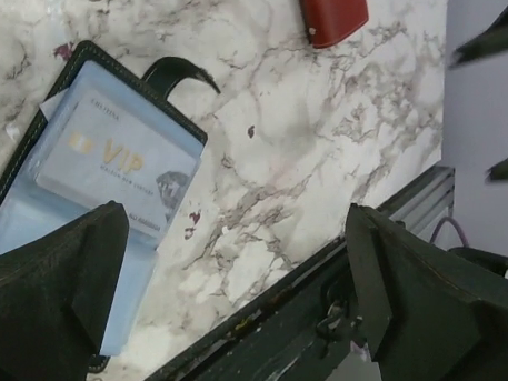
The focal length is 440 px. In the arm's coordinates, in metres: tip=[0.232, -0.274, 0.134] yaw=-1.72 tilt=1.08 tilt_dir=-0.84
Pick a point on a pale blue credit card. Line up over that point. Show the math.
Pale blue credit card: pixel (119, 160)
Going straight down, the gripper lands at: (75, 179)
Error right in the image ≈ 0.024 m
Error up in the image ≈ 0.008 m
Image right, in the arm's axes = (cos(yaw), sin(yaw)) = (cos(-1.72), sin(-1.72)) = (-0.149, -0.989)
Image up, in the arm's axes = (-sin(yaw), cos(yaw)) = (0.989, -0.149)
Move = error right · image right + error up · image up = 0.024 · (-0.149, -0.989) + 0.008 · (0.989, -0.149) = (0.004, -0.025) m
Goal = tip + move = (0.232, -0.274) + (0.004, -0.025) = (0.236, -0.299) m
Length of the move = √(0.004² + (-0.025)²) = 0.025 m
Lined up before moving (within 0.02 m)? 0.025 ≥ 0.02, so no
